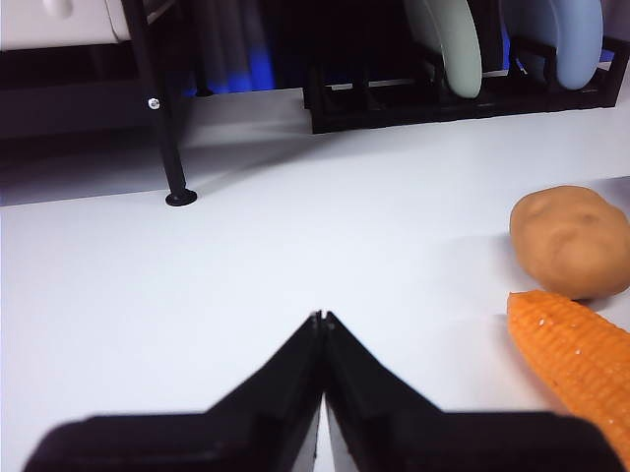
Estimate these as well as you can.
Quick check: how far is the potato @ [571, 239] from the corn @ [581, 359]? 0.077 m
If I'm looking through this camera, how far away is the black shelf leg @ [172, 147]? 0.385 m
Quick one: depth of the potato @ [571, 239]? 0.246 m
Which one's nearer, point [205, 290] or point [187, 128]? Point [205, 290]
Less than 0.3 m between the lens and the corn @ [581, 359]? Yes
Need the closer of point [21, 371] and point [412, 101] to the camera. Point [21, 371]
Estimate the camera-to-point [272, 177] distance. 0.455 m
